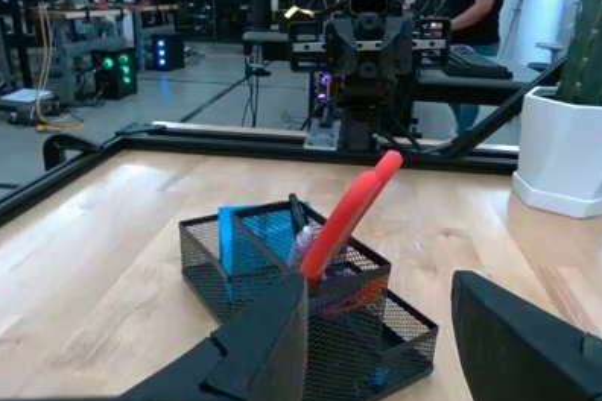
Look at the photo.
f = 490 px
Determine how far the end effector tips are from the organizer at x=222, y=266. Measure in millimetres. 272
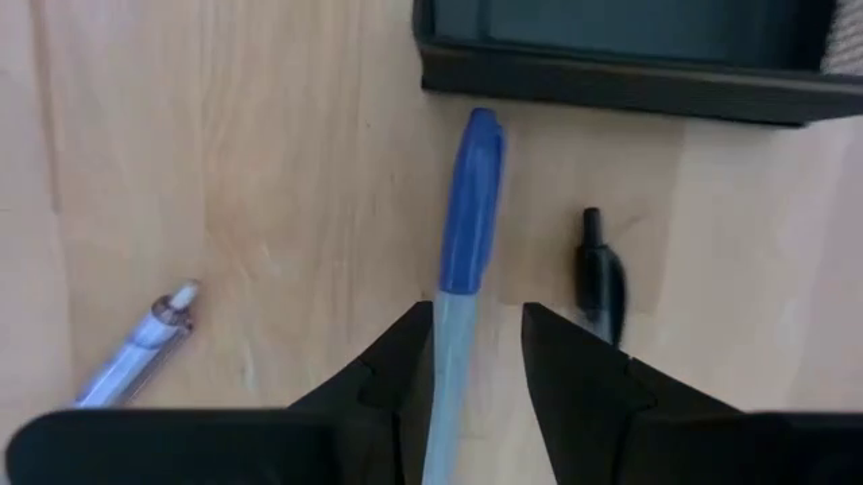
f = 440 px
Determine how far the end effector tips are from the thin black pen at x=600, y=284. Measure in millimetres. 45
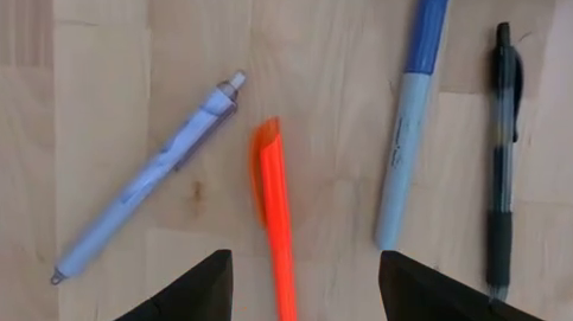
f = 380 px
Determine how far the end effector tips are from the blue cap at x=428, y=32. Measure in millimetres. 133
